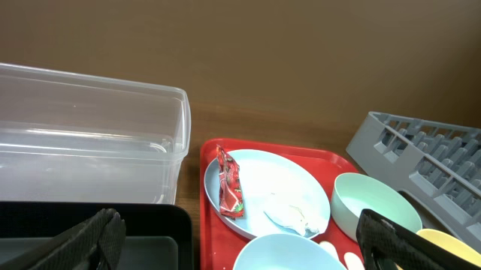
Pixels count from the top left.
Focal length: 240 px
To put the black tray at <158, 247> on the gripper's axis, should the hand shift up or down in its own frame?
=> down
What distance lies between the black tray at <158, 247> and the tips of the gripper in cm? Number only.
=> 20.5
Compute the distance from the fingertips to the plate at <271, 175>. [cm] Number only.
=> 32.0
